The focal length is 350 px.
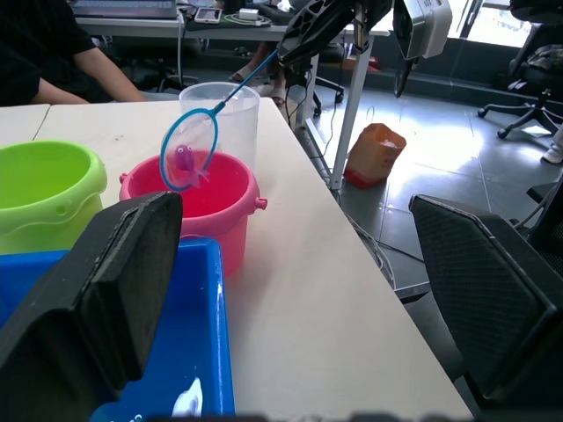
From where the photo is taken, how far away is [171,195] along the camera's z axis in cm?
8.9

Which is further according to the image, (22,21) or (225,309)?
(22,21)

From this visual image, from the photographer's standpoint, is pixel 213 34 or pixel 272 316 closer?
pixel 272 316

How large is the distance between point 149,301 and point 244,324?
7.97 inches

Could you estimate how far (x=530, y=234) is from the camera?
453 millimetres

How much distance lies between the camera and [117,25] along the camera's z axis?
100.4cm

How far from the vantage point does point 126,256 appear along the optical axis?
0.201ft

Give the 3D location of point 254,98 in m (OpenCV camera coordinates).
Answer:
(-0.021, -0.094, 0.285)

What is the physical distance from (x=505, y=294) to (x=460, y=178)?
1829mm

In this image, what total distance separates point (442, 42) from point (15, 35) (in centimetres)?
104.3

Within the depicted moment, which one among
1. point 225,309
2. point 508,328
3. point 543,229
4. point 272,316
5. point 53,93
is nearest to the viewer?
point 508,328

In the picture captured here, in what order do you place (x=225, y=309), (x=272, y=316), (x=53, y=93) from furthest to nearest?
(x=53, y=93), (x=272, y=316), (x=225, y=309)

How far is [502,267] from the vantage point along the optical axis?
0.206ft

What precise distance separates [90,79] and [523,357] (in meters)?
1.20

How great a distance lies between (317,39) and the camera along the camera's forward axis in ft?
0.93

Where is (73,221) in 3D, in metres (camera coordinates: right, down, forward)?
(-0.155, 0.008, 0.257)

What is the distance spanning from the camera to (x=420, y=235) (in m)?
0.10

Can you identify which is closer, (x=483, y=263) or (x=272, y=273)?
(x=483, y=263)

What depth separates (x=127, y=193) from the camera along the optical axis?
0.815ft

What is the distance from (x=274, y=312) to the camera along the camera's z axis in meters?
0.28

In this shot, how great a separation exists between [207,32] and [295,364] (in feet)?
3.36

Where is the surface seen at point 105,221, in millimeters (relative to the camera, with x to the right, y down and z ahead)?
(-35, 2, 68)
